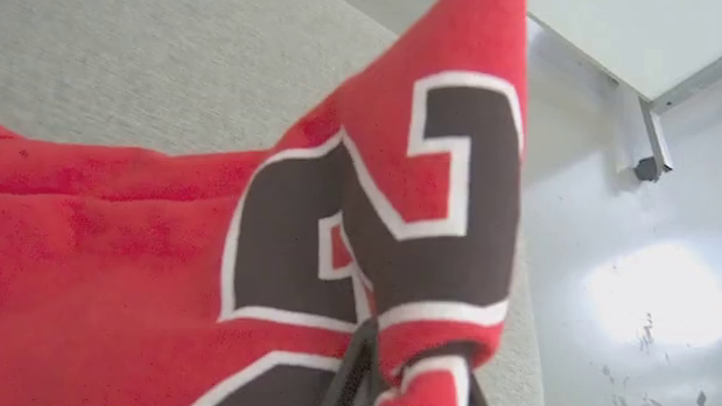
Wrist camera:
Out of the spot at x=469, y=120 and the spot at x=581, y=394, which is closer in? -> Comparing how far the spot at x=469, y=120 and the spot at x=581, y=394 are from the camera, the nearer is the spot at x=469, y=120.
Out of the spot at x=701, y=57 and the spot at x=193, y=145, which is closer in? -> Comparing how far the spot at x=701, y=57 and the spot at x=193, y=145 are from the camera, the nearer is the spot at x=193, y=145.
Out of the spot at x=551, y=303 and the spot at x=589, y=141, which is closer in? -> Comparing how far the spot at x=551, y=303 and the spot at x=589, y=141 are from the camera, the nearer is the spot at x=551, y=303.
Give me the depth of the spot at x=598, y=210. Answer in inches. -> Along the camera's viewing axis, the spot at x=598, y=210 is 47.6 inches out.
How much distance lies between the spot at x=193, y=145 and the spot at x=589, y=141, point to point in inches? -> A string stretched from the spot at x=193, y=145 to the spot at x=589, y=141 would measure 48.2 inches.
